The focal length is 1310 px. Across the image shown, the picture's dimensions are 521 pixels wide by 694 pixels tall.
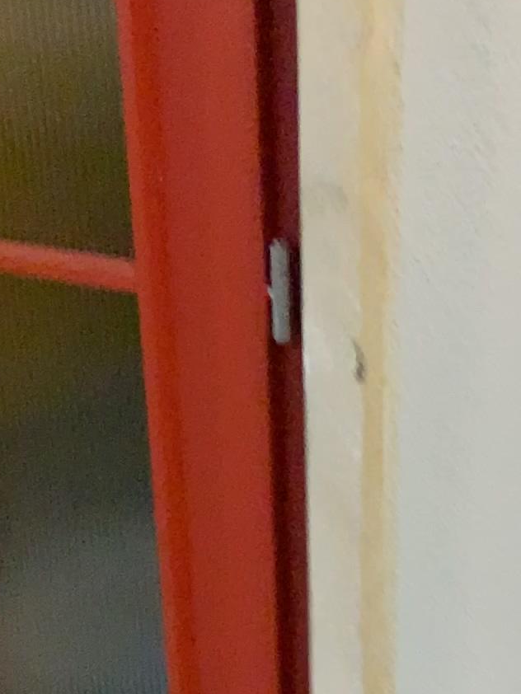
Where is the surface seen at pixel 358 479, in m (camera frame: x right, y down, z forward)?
(0.08, 0.11, 1.12)

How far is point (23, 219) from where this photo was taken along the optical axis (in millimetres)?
3156

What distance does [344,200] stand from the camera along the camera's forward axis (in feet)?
3.48

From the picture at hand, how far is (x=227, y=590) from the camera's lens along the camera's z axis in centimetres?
138

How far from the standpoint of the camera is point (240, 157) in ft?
4.01

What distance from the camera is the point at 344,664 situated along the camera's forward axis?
46.6 inches

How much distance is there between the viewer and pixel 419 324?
108cm

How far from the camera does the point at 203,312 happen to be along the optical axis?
1298 millimetres

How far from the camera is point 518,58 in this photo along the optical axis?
98cm

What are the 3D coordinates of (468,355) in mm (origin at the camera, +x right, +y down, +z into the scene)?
(169, 7, 1065)

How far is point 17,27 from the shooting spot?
3.12m

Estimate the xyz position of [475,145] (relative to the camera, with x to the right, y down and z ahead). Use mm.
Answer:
(164, -153, 1020)
